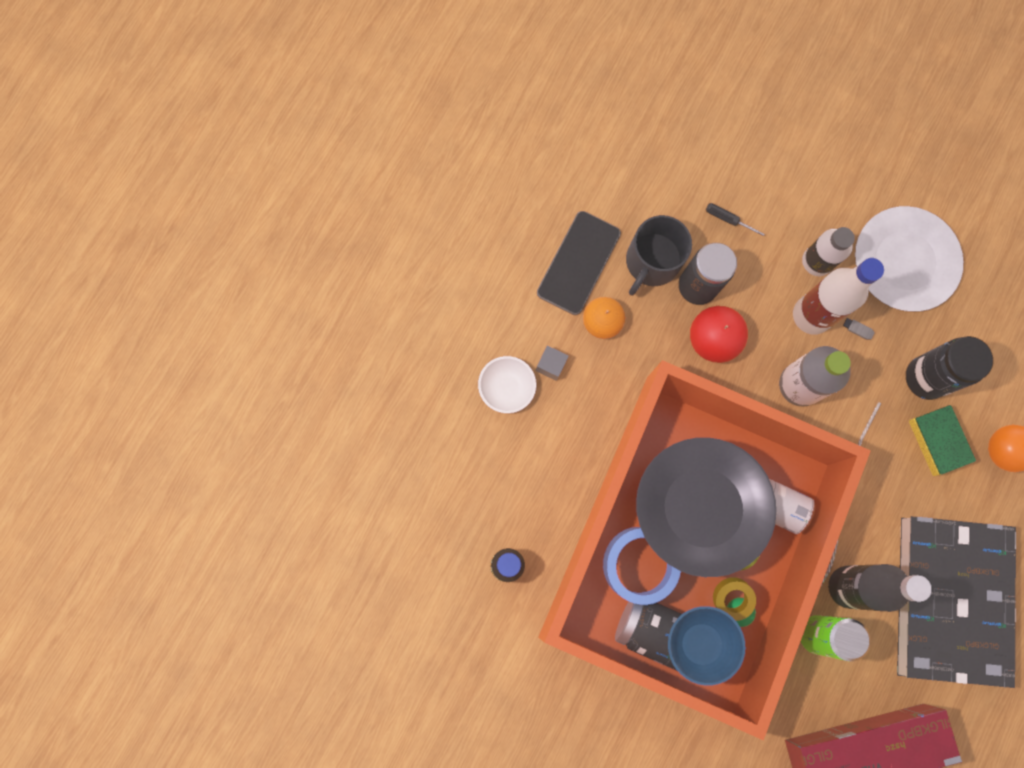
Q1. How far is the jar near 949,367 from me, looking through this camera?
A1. ~4.6 feet

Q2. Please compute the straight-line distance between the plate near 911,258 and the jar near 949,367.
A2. ~0.8 feet

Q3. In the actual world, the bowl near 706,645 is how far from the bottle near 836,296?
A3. ~1.6 feet

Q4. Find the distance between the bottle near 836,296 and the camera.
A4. ~4.5 feet

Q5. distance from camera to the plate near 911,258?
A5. ~5.1 feet

